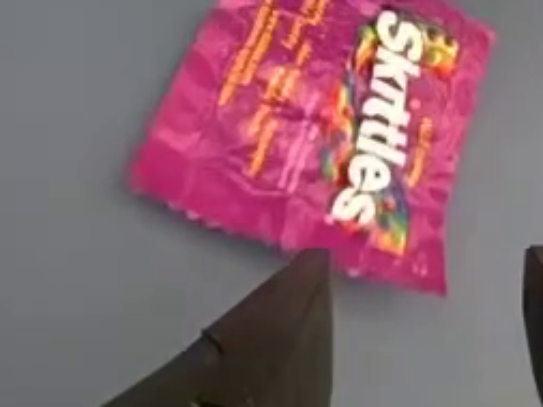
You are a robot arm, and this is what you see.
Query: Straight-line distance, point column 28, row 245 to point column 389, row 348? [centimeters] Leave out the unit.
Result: 8.2
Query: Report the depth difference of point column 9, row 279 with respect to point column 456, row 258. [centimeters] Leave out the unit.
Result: -3.7
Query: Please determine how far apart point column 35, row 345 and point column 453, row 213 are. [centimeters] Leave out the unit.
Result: 10.2
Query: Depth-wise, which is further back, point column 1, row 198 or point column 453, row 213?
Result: point column 453, row 213
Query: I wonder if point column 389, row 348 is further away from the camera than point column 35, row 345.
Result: Yes.
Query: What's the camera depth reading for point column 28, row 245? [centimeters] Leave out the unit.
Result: 14.0
